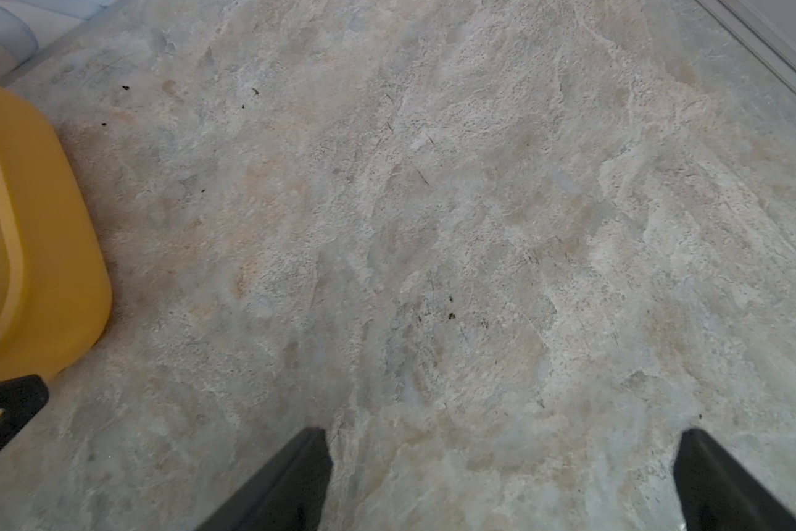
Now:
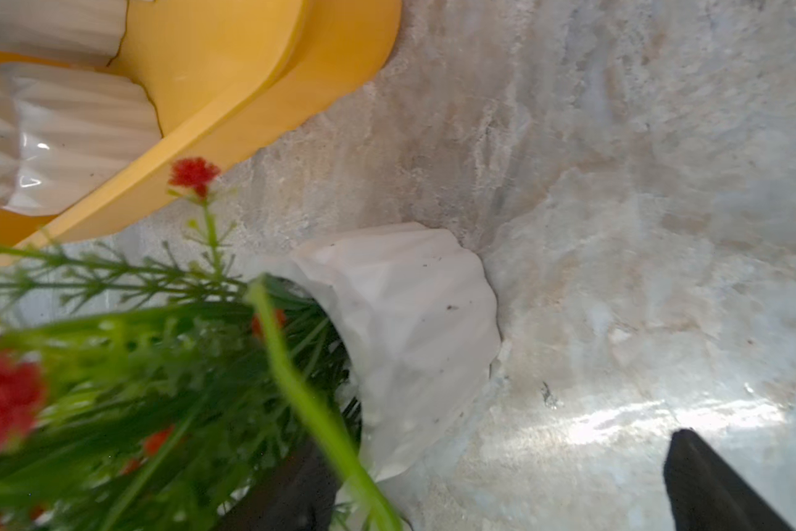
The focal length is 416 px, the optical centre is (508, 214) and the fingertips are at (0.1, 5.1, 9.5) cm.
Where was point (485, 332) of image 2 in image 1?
out of view
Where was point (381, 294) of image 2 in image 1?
out of view
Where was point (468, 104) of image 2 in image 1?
[321, 415]
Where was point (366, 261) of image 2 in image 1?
out of view
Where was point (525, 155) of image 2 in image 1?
[369, 444]
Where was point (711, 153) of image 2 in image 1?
[483, 413]
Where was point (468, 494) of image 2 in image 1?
out of view
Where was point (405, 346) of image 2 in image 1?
out of view
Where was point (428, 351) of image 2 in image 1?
out of view
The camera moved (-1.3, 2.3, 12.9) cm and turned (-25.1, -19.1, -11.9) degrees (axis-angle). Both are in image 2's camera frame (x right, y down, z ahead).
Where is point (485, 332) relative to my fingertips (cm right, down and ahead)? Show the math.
Same point in image 1: out of view, so can't triangulate
Estimated depth ~ 19.3 cm
Right of the camera ~ -1.0 cm
Down from the camera ~ 5.1 cm
From the fingertips = (right, down, depth) - fingertips = (-1.0, 5.1, 19.3) - (0.1, 5.1, 9.5) = (-1.1, 0.0, 9.8) cm
Is that point where the fingertips would close? no
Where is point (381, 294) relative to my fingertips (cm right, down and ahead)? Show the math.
Same point in image 1: out of view, so can't triangulate
Estimated depth ~ 14.8 cm
Right of the camera ~ -4.5 cm
Down from the camera ~ 2.6 cm
From the fingertips = (right, down, depth) - fingertips = (-4.5, 2.6, 14.8) - (0.1, 5.1, 9.5) = (-4.6, -2.5, 5.3) cm
Is that point where the fingertips would close? no
